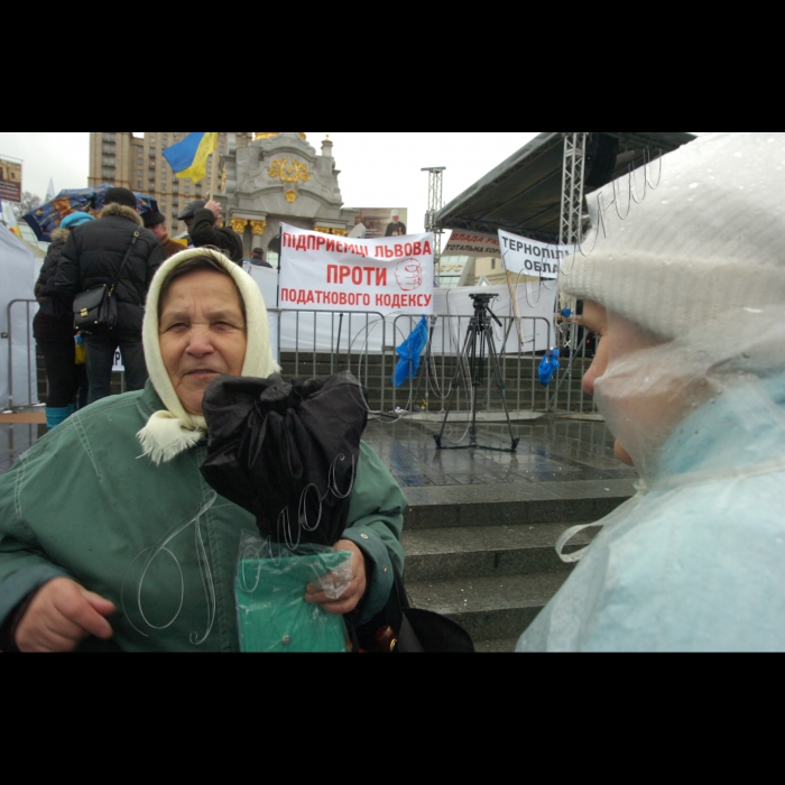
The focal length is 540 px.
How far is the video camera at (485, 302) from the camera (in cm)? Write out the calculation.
Opposite edges: (468, 295), (498, 295)
Physical size: about 27.9 cm
Size in pixels = 498 - 468 = 30 px
Distance from the camera = focal length * physical size / size in pixels = 540 * 27.9 / 30 = 502.2 cm
